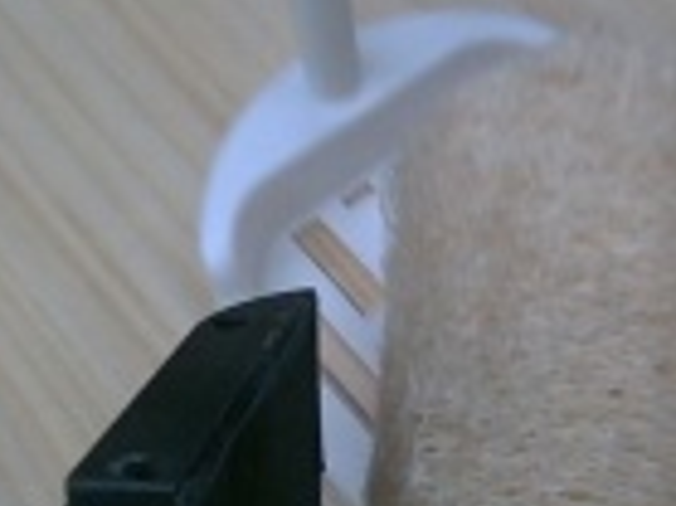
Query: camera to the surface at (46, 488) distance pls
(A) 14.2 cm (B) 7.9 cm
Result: (A)
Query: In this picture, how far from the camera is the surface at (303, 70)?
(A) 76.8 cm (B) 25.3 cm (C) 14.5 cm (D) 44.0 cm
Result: (C)
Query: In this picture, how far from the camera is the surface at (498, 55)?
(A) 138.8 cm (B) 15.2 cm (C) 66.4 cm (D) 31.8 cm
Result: (B)
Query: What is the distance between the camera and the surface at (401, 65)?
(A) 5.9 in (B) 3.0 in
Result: (A)
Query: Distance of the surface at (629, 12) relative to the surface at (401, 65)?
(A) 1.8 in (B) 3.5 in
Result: (A)
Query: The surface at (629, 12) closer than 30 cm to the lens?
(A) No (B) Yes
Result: (B)
